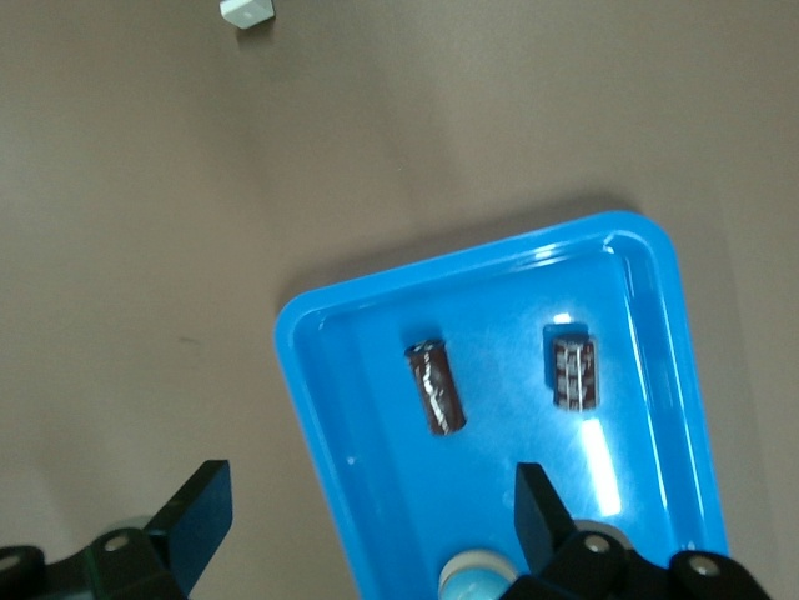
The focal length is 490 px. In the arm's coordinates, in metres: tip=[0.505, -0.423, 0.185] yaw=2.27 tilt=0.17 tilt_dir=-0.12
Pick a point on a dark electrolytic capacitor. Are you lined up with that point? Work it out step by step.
Dark electrolytic capacitor: at (428, 359)
Going straight down, the gripper lands at: (421, 341)
Offset right in the picture ~ 0.007 m
Offset up in the picture ~ -0.007 m
Picture right, in the arm's axes = (cos(yaw), sin(yaw)) = (cos(2.27), sin(2.27)) = (-0.644, 0.765)
Picture up, in the arm's axes = (-sin(yaw), cos(yaw)) = (-0.765, -0.644)
Move = offset right * picture right + offset up * picture up = 0.007 * (-0.644, 0.765) + (-0.007) * (-0.765, -0.644) = (0.001, 0.010) m
Goal = tip + move = (0.505, -0.423) + (0.001, 0.010) = (0.506, -0.413) m
Distance to move = sqrt(0.001**2 + 0.010**2) = 0.010 m
Lined up (within 0.02 m)? 0.010 < 0.02, so yes
